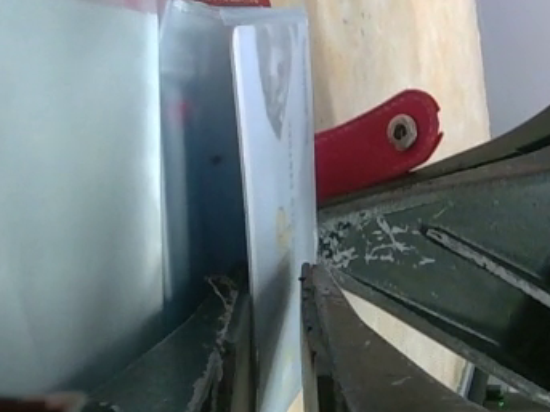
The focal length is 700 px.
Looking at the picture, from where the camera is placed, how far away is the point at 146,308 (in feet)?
0.35

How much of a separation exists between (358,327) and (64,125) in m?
0.05

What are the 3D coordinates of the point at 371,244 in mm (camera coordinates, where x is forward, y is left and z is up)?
(177, -24, -10)

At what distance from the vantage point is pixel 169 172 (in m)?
0.11

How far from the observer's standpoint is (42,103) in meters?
0.08

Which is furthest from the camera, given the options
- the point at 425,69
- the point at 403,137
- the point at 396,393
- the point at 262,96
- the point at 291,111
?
the point at 425,69

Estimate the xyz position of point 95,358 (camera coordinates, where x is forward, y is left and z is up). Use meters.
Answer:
(0.093, 0.024, -0.020)

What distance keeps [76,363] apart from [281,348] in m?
0.06

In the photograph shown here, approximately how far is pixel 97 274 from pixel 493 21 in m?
0.61

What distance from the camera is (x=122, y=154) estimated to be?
0.324 ft

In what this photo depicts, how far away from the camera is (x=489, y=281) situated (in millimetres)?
183

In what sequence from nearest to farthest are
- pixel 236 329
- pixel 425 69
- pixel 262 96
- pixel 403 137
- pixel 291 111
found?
pixel 236 329
pixel 262 96
pixel 291 111
pixel 403 137
pixel 425 69

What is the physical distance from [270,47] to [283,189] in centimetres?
2.9

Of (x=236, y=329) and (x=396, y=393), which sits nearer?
(x=396, y=393)

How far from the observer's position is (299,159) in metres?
0.16

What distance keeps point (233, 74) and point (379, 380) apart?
0.06 m

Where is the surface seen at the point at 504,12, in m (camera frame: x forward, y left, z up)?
(0.628, -0.210, 0.178)

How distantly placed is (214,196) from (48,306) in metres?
0.04

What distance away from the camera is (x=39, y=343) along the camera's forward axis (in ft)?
0.27

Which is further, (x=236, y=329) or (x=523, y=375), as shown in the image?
(x=523, y=375)

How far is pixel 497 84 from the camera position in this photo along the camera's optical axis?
25.66 inches

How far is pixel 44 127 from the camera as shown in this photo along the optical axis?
8.2 cm

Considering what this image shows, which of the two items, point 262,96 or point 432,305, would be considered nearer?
point 262,96
